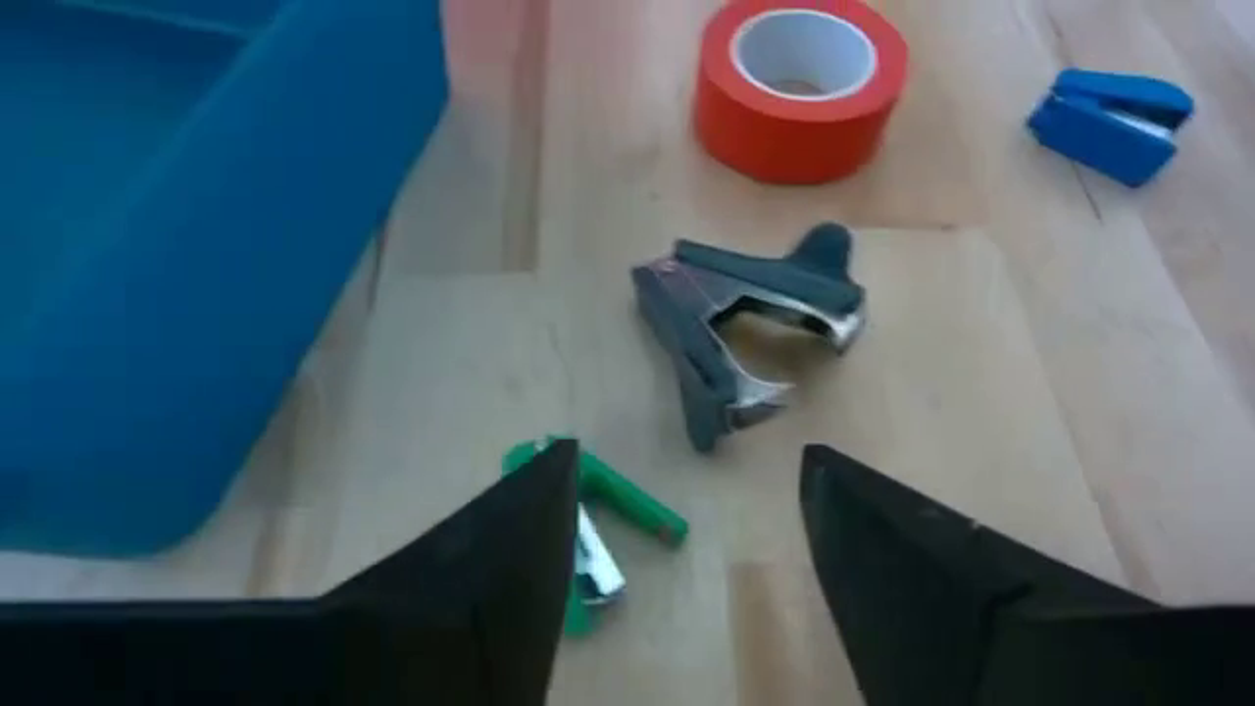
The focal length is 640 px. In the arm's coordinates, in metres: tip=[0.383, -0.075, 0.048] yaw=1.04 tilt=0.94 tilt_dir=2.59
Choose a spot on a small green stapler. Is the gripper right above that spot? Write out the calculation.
Small green stapler: at (626, 512)
Spot straight below the gripper: (675, 537)
Gap right in the picture ≈ -0.010 m
Gap up in the picture ≈ 0.006 m
Picture right, in the arm's axes = (cos(yaw), sin(yaw)) = (cos(1.04), sin(1.04)) = (0.506, 0.862)
Picture up, in the arm's axes = (-sin(yaw), cos(yaw)) = (-0.862, 0.506)
Move = gap right · picture right + gap up · picture up = -0.010 · (0.506, 0.862) + 0.006 · (-0.862, 0.506) = (-0.010, -0.006) m
Target = tip + move = (0.383, -0.075) + (-0.010, -0.006) = (0.373, -0.081) m
Length of the move = √((-0.010)² + (-0.006)²) = 0.012 m
Lined up (within 0.02 m)? 0.012 < 0.02, so yes
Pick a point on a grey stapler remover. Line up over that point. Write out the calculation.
Grey stapler remover: at (689, 330)
Spot straight below the gripper: (675, 537)
Gap right in the picture ≈ 0.003 m
Gap up in the picture ≈ 0.042 m
Picture right, in the arm's axes = (cos(yaw), sin(yaw)) = (cos(1.04), sin(1.04)) = (0.506, 0.862)
Picture up, in the arm's axes = (-sin(yaw), cos(yaw)) = (-0.862, 0.506)
Move = gap right · picture right + gap up · picture up = 0.003 · (0.506, 0.862) + 0.042 · (-0.862, 0.506) = (-0.035, 0.024) m
Target = tip + move = (0.383, -0.075) + (-0.035, 0.024) = (0.348, -0.051) m
Length of the move = √((-0.035)² + 0.024²) = 0.042 m
Lined up to begin with (within 0.02 m)? 0.042 ≥ 0.02, so no
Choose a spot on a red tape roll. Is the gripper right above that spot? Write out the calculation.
Red tape roll: at (801, 67)
Spot straight below the gripper: (675, 537)
Gap right in the picture ≈ 0.043 m
Gap up in the picture ≈ 0.144 m
Picture right, in the arm's axes = (cos(yaw), sin(yaw)) = (cos(1.04), sin(1.04)) = (0.506, 0.862)
Picture up, in the arm's axes = (-sin(yaw), cos(yaw)) = (-0.862, 0.506)
Move = gap right · picture right + gap up · picture up = 0.043 · (0.506, 0.862) + 0.144 · (-0.862, 0.506) = (-0.102, 0.110) m
Target = tip + move = (0.383, -0.075) + (-0.102, 0.110) = (0.281, 0.035) m
Length of the move = √((-0.102)² + 0.110²) = 0.150 m
Lined up (within 0.02 m)? 0.150 ≥ 0.02, so no
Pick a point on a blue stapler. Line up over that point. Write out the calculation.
Blue stapler: at (1114, 120)
Spot straight below the gripper: (675, 537)
Gap right in the picture ≈ 0.132 m
Gap up in the picture ≈ 0.117 m
Picture right, in the arm's axes = (cos(yaw), sin(yaw)) = (cos(1.04), sin(1.04)) = (0.506, 0.862)
Picture up, in the arm's axes = (-sin(yaw), cos(yaw)) = (-0.862, 0.506)
Move = gap right · picture right + gap up · picture up = 0.132 · (0.506, 0.862) + 0.117 · (-0.862, 0.506) = (-0.034, 0.173) m
Target = tip + move = (0.383, -0.075) + (-0.034, 0.173) = (0.349, 0.098) m
Length of the move = √((-0.034)² + 0.173²) = 0.176 m
Lined up to begin with (within 0.02 m)? 0.176 ≥ 0.02, so no
